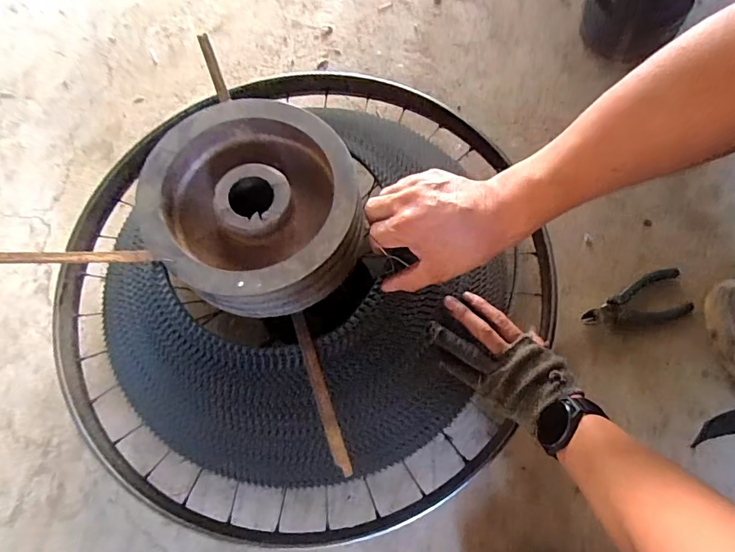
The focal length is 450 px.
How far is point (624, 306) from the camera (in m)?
0.619
